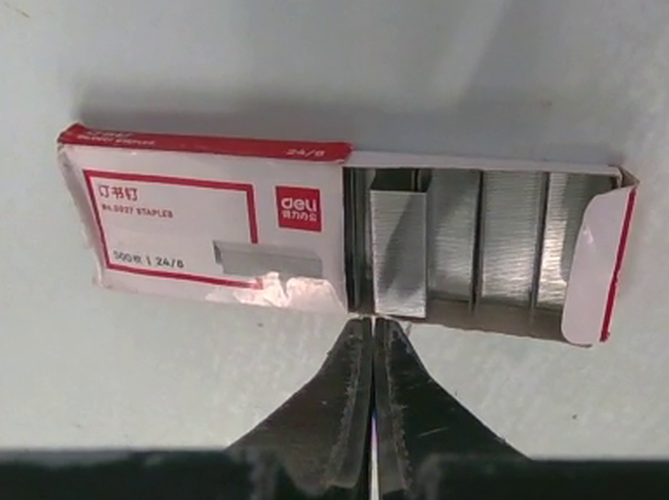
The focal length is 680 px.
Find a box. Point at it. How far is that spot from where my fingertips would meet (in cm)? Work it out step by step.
Where the fingertips would meet: at (374, 333), depth ≈ 14.9 cm
Box: at (324, 226), depth ≈ 14.8 cm
Forward = object depth - fingertip depth = 14.8 - 14.9 = -0.1 cm
Right of the fingertips ≈ -1.1 cm
Down from the fingertips ≈ -2.3 cm
Distance = sqrt(forward^2 + right^2 + down^2) = sqrt((-0.1)^2 + (-1.1)^2 + (-2.3)^2) = 2.6 cm
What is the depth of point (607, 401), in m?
0.17
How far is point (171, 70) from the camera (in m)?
0.15
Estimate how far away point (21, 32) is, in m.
0.15
